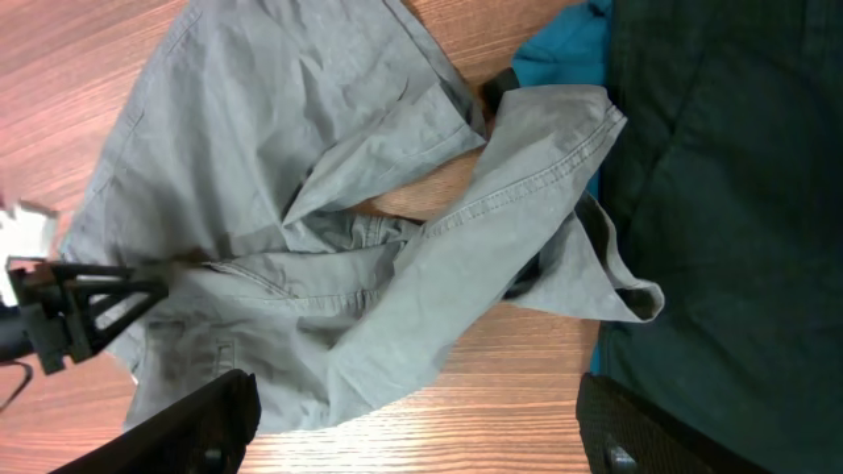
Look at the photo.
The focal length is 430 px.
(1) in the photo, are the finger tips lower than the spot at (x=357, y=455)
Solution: No.
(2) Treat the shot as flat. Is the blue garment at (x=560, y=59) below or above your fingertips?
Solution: In the shot, the blue garment at (x=560, y=59) is above the fingertips.
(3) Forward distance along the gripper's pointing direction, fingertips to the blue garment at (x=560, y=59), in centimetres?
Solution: Approximately 24.0 centimetres.
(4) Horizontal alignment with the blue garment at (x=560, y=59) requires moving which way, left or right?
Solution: I'd say right.
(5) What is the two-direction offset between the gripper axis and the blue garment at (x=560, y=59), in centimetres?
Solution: Go 9.5 centimetres right and 6.0 centimetres up.
